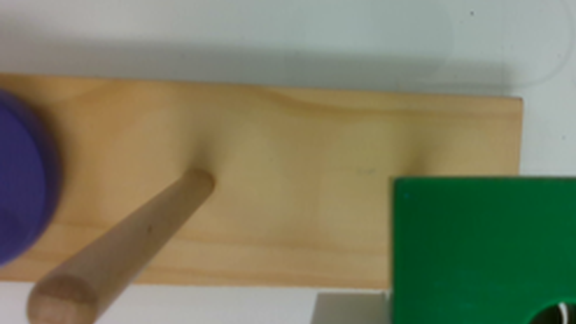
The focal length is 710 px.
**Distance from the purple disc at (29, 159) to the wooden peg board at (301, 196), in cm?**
About 11 cm

